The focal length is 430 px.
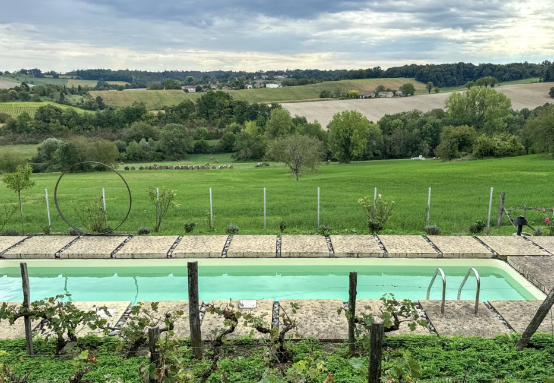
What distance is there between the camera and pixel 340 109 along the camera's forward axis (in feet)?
238

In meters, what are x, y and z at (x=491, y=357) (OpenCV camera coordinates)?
(2.64, 2.03, 5.18)

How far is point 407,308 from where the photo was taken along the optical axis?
524 cm

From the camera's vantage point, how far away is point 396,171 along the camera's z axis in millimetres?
31604

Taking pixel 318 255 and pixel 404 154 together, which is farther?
pixel 404 154

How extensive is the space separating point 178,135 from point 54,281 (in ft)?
156

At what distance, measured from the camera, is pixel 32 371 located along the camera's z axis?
5173mm

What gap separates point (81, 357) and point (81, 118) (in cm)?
7026

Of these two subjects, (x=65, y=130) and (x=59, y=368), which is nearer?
(x=59, y=368)

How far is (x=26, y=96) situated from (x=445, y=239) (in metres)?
83.7

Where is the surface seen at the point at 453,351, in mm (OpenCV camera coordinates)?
(2239, 2027, 5377)

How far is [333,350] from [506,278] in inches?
207

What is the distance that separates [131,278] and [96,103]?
77506 millimetres

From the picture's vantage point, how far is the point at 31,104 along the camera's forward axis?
2845 inches

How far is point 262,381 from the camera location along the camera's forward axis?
3831mm

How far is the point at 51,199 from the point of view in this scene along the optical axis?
19.0 metres

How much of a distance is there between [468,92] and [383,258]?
180 feet

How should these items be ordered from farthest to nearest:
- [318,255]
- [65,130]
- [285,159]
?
[65,130], [285,159], [318,255]

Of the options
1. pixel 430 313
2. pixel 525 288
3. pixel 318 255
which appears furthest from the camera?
pixel 318 255

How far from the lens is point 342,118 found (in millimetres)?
47557

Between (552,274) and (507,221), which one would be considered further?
(507,221)

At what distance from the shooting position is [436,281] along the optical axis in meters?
9.16

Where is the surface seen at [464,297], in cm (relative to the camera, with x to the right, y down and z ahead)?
(380, 216, 860)
